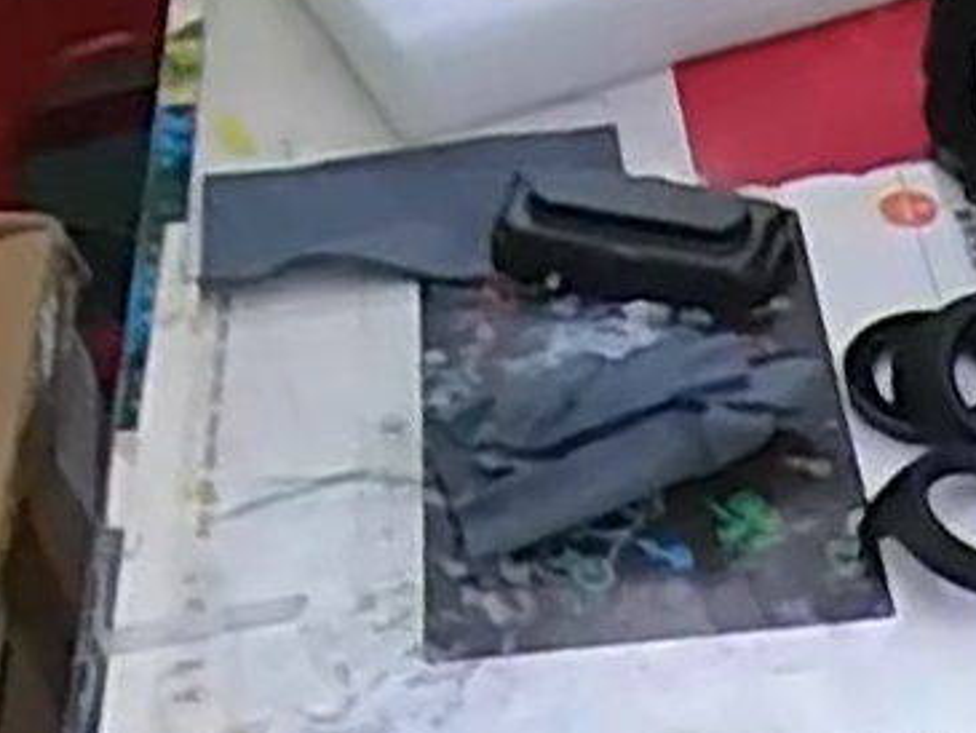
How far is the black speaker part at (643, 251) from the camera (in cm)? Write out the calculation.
Opposite edges: (494, 221), (796, 261)
Physical size ≈ 11.2 cm
Size in pixels = sqrt((796 - 494)^2 + (261 - 221)^2) = 305 px
Focal length ≈ 1990 px
Depth = focal length * physical size / size in pixels = 1990 * 11.2 / 305 = 73.1 cm
